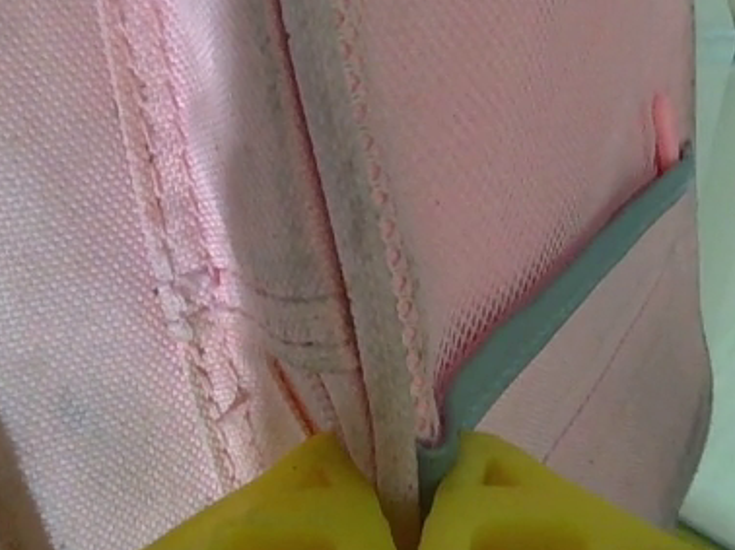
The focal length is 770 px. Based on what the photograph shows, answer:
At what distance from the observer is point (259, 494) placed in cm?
7.9

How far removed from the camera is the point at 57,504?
0.366 ft

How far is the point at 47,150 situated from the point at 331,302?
0.04 metres

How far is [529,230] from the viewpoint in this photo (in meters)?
0.12

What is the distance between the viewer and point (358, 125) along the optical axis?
77mm

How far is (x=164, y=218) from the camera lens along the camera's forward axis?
0.327ft

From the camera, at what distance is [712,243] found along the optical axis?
0.72 m

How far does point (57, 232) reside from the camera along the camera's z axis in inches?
3.96

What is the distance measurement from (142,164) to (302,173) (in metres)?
0.03

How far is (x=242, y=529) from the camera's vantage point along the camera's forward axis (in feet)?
0.24

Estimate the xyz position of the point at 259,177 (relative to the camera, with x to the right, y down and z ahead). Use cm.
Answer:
(-1.2, -1.1, 8.5)

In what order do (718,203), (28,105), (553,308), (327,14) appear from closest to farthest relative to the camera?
1. (327,14)
2. (28,105)
3. (553,308)
4. (718,203)

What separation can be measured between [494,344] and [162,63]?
57 millimetres

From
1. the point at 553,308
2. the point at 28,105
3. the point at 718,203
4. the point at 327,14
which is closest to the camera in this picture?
the point at 327,14

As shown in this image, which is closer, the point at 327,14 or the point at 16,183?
the point at 327,14

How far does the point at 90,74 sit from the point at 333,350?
0.05m

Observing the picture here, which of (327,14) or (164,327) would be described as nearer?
(327,14)

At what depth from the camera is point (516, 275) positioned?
11.6cm

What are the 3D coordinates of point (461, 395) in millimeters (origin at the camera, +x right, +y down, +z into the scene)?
(11, 14, 92)

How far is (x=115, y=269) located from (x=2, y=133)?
0.02 meters

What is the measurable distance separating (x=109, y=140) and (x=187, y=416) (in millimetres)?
39

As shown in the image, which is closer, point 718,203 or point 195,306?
point 195,306

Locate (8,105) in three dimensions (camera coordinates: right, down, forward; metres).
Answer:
(-0.044, -0.021, 0.095)
